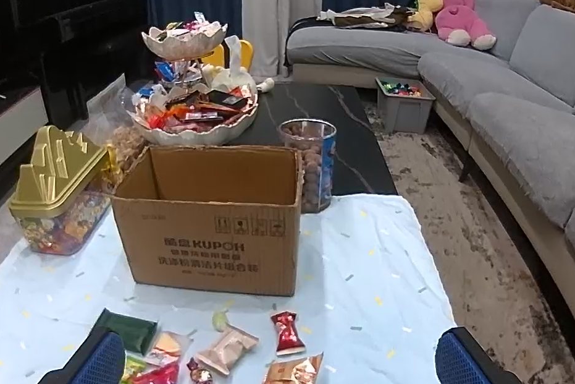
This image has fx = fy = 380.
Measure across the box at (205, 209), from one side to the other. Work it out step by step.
Physical span ≈ 20.7 cm
Opposite edges: (200, 289), (210, 147)
Apparent span = sqrt((210 - 200)^2 + (289 - 147)^2) = 142 px
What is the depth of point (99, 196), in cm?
65.2
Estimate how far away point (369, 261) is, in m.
0.565
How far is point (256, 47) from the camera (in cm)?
261.8
